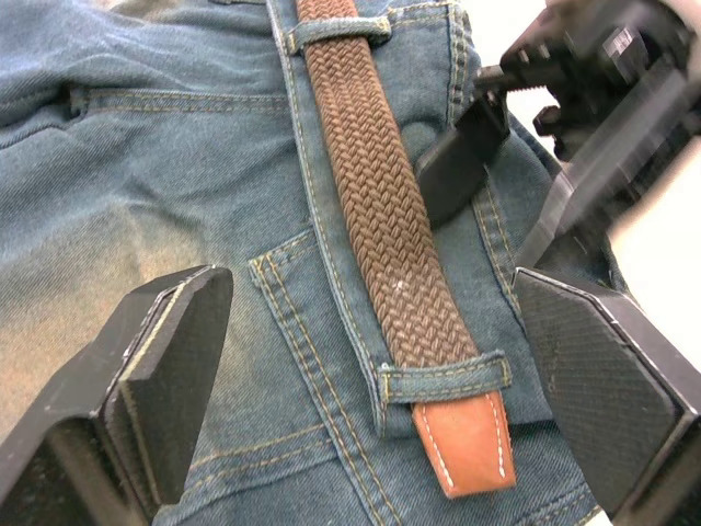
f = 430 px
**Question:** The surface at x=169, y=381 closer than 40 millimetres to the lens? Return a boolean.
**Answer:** false

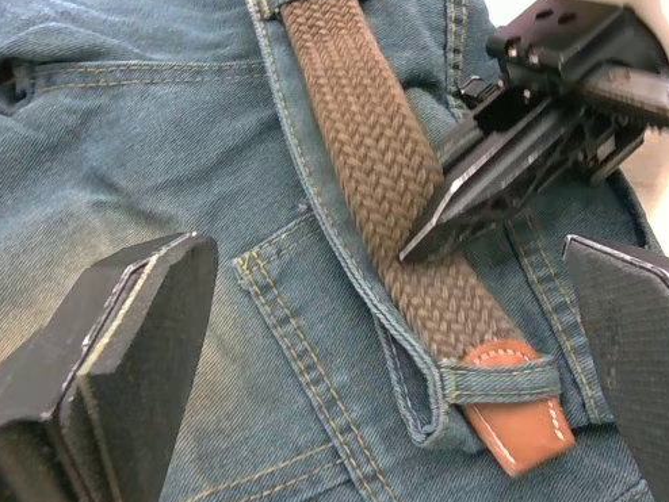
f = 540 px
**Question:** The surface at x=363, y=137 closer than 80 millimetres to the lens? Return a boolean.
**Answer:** false

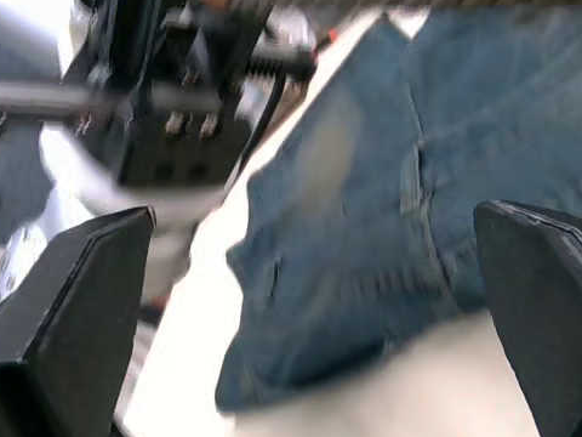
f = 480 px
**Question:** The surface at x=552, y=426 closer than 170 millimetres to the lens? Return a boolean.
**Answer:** true

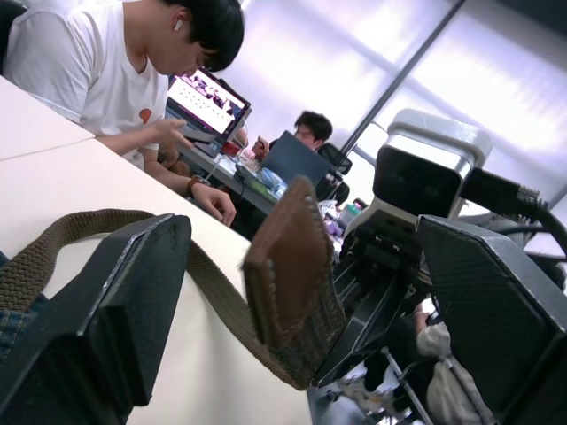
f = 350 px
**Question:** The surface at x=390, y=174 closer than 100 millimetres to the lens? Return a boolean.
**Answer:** false

